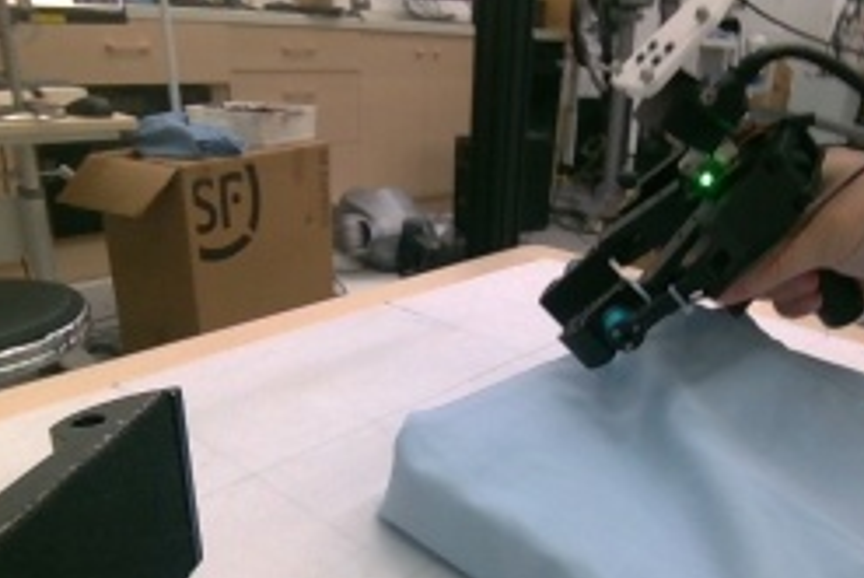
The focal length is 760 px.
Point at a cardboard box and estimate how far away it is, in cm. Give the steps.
Position in the image: (218, 222)
Endpoints: (108, 251), (328, 242)
Apparent size = √((328 − 108)² + (251 − 242)²) = 220 px
Real size ≈ 55.9 cm
Distance from the camera = focal length × real size / apparent size = 760 × 55.9 / 220 = 193.1 cm
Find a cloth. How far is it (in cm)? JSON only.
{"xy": [676, 495], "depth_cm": 28.6}
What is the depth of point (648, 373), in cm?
35.7
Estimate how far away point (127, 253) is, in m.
1.787
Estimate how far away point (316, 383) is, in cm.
42.7
